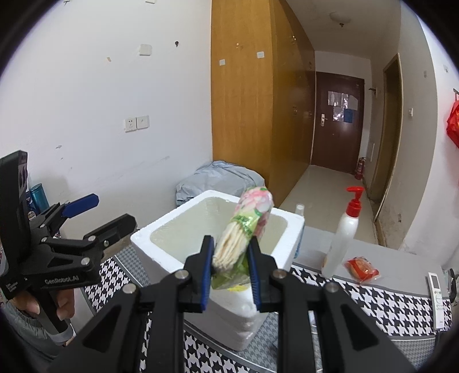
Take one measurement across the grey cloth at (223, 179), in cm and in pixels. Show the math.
Real span ≈ 66.5 cm
Opposite edges: (176, 186), (258, 174)
Apparent span = √((258 - 176)² + (186 - 174)²) = 83 px
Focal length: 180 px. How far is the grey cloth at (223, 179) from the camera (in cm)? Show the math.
Distance from the camera = focal length · real span / apparent span = 180 · 66.5 / 83 = 144.2 cm
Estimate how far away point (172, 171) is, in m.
1.32
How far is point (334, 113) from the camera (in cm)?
277.2
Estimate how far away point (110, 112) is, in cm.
76.6
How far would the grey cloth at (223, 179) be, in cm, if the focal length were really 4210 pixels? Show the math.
Distance from the camera = focal length · real span / apparent span = 4210 · 66.5 / 83 = 3373.1 cm
